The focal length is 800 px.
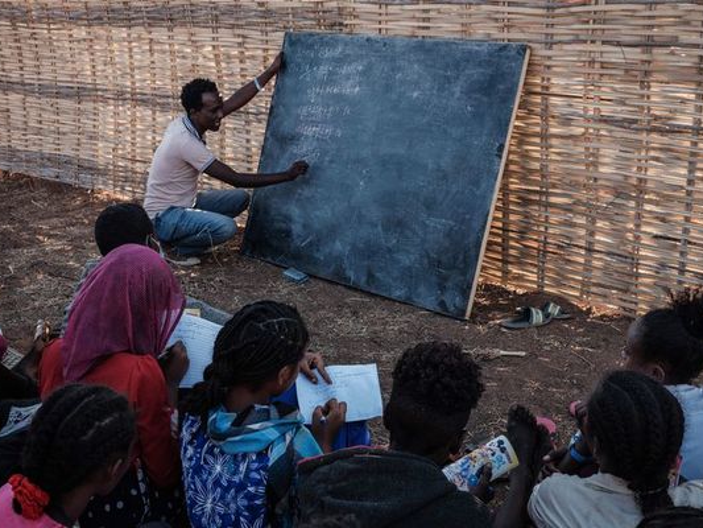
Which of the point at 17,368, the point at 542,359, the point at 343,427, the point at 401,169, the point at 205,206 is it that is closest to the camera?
the point at 343,427

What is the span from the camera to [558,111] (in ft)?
16.8

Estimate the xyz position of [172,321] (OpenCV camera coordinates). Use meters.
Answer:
(-0.66, 0.21, 2.93)

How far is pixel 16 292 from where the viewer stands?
237 inches

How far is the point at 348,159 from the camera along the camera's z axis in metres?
5.88

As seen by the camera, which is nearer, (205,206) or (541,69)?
(541,69)

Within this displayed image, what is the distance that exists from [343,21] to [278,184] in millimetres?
1339

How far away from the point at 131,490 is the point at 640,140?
358 cm

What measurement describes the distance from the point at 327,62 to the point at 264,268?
1.68 meters

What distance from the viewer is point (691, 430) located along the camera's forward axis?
2.68m

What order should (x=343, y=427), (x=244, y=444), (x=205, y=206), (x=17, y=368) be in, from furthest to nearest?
(x=205, y=206) → (x=17, y=368) → (x=343, y=427) → (x=244, y=444)

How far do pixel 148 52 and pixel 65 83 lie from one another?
5.12 ft

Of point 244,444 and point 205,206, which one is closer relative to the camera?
point 244,444

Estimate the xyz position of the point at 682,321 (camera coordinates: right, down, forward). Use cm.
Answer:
(122, 21, 293)

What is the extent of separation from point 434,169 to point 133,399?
10.5 ft

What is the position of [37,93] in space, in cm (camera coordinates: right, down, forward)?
(-360, -196, 917)

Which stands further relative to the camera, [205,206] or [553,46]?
[205,206]

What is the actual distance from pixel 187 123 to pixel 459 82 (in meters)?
2.20

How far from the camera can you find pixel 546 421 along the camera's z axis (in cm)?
370

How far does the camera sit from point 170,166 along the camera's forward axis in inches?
248

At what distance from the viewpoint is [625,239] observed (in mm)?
5020

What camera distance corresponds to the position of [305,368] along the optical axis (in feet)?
9.63

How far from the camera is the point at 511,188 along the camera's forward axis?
5.47 metres
